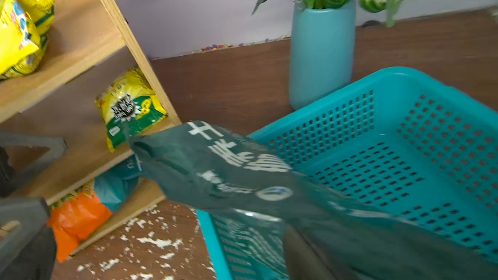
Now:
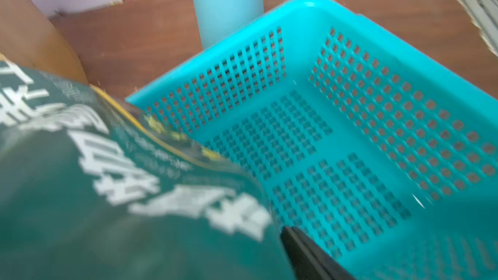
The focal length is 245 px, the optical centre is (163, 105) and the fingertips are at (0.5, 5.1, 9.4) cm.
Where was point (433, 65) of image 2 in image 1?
out of view
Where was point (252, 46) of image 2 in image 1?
[347, 103]
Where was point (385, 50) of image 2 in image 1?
[478, 118]
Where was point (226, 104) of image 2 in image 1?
[319, 148]
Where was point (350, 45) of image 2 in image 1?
[441, 109]
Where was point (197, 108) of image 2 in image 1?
[296, 150]
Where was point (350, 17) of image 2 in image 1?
[441, 88]
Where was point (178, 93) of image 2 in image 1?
[284, 137]
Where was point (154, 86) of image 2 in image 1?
[264, 130]
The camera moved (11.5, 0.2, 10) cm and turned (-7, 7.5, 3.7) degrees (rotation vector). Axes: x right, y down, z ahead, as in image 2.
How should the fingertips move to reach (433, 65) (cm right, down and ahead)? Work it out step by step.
Match in image 1: out of view, so can't triangulate
Depth ≈ 19.6 cm
Right of the camera ≈ 21.7 cm
Down from the camera ≈ -3.0 cm
From the fingertips = (right, down, depth) − fingertips = (21.7, -3.0, 19.6) − (0.5, 5.1, 9.4) = (21.2, -8.1, 10.2) cm
Between the fingers? no
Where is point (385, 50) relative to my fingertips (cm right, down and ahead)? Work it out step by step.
Match in image 1: (478, 118)
Lens distortion: small, but non-square pixels can throw off triangulation
Depth ≈ 21.7 cm
Right of the camera ≈ 19.7 cm
Down from the camera ≈ -4.5 cm
From the fingertips = (right, down, depth) − fingertips = (19.7, -4.5, 21.7) − (0.5, 5.1, 9.4) = (19.2, -9.6, 12.3) cm
Between the fingers? no
